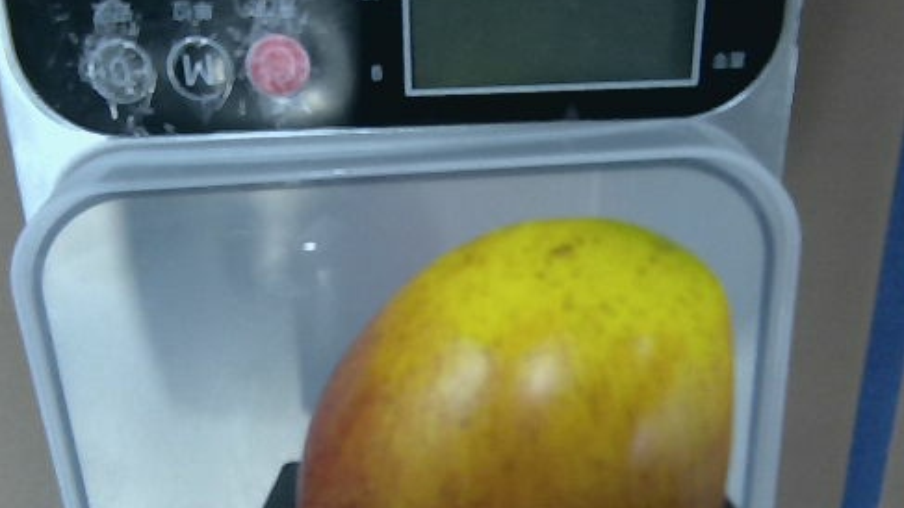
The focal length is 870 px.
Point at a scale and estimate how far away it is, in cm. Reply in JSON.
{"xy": [299, 60], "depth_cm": 18.0}
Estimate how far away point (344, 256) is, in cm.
18.3
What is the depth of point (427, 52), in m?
0.180
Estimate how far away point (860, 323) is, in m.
0.217
